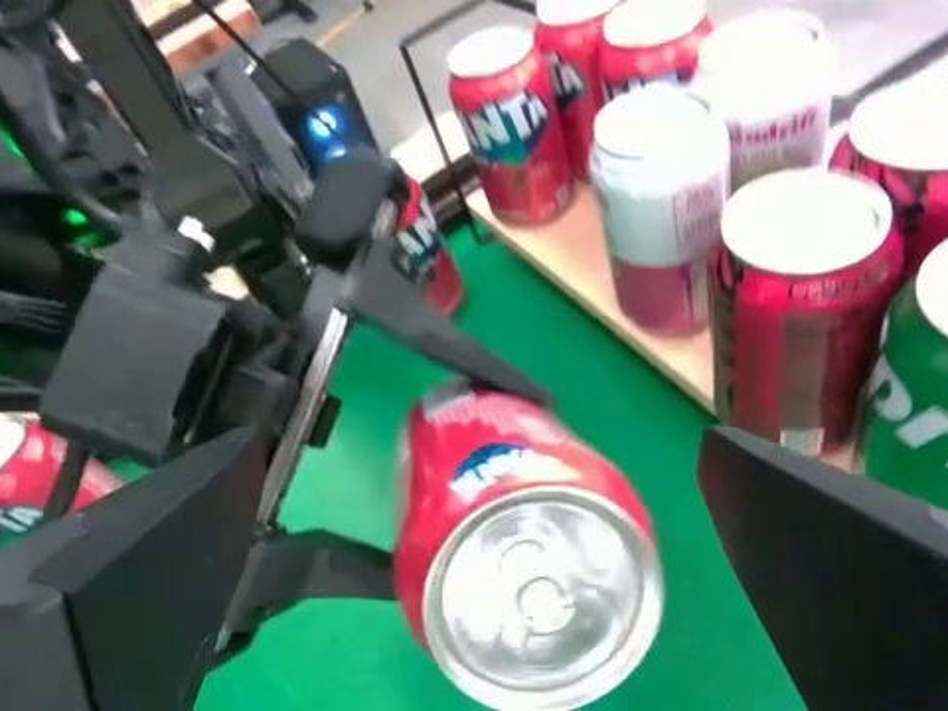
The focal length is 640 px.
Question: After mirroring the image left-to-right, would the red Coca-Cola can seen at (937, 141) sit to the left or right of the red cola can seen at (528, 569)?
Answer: left

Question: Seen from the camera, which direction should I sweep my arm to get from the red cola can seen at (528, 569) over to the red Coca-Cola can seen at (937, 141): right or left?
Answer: right

